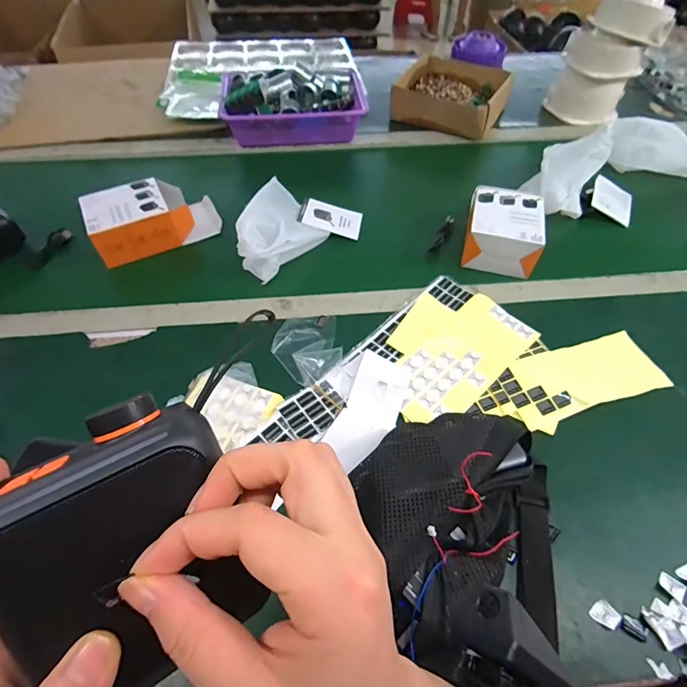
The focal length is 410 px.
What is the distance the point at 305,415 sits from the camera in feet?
1.440

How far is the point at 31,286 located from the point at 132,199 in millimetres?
222

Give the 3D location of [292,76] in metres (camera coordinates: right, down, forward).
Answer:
(-0.098, -0.513, 0.786)

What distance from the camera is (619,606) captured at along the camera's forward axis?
1.127 feet

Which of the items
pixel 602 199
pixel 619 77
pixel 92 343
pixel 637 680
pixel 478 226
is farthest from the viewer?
pixel 619 77

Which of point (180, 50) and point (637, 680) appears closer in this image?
point (637, 680)

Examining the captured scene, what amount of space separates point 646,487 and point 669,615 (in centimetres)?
10.9

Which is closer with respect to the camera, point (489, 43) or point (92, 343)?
point (92, 343)

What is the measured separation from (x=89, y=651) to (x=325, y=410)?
31.7 cm

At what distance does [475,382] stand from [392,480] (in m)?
0.176

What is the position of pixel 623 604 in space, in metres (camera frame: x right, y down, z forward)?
(0.236, 0.219, 0.345)

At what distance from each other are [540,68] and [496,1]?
2.914 feet

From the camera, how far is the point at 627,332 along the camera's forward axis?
529 millimetres

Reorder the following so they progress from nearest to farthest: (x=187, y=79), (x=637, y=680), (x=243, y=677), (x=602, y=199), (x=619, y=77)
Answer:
(x=243, y=677)
(x=637, y=680)
(x=602, y=199)
(x=619, y=77)
(x=187, y=79)

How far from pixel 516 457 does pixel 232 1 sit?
2.461 m

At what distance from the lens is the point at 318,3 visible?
203.6 cm

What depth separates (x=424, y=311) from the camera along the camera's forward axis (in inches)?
20.85

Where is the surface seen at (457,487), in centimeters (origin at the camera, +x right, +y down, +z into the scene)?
(9.8, 12.4, 35.1)

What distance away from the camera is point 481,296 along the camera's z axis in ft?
1.810

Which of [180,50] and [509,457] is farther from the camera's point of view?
[180,50]

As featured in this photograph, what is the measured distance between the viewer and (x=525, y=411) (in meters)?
0.452

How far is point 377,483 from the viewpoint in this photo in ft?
1.178

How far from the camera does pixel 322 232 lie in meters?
0.635
